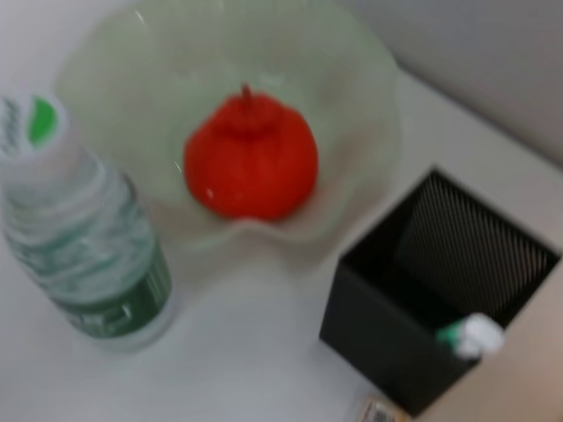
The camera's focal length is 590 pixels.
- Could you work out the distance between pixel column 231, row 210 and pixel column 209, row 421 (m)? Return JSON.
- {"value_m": 0.122}
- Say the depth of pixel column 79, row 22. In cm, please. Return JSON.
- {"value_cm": 47.8}
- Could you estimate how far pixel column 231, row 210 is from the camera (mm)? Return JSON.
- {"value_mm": 362}
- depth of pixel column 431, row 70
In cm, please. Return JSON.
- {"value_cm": 44.7}
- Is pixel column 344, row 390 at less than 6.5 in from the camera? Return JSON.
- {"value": false}
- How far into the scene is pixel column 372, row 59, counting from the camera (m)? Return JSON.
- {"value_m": 0.398}
